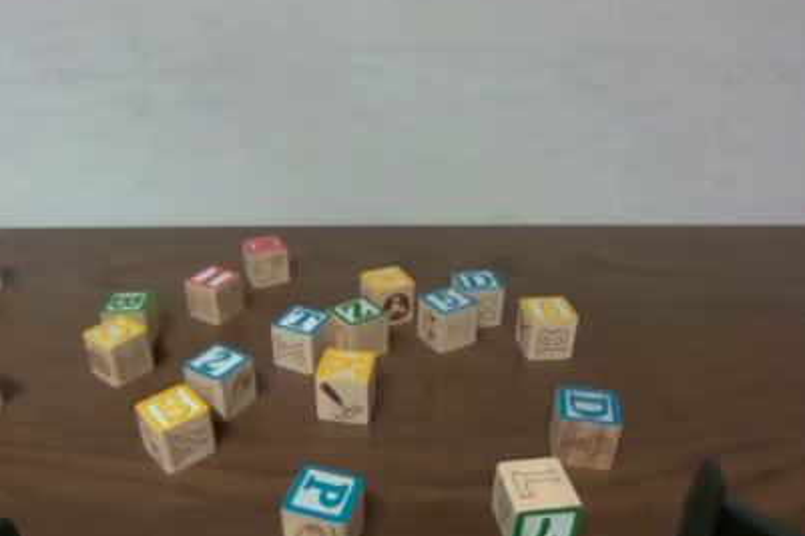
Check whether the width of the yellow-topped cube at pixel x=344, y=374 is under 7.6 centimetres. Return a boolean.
True
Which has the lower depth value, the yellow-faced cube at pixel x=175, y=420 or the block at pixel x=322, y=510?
Should be the block.
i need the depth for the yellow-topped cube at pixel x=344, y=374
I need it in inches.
I'd estimate 14.5 inches.
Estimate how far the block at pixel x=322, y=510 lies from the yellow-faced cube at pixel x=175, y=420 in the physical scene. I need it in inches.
Somewhere around 4.0 inches.
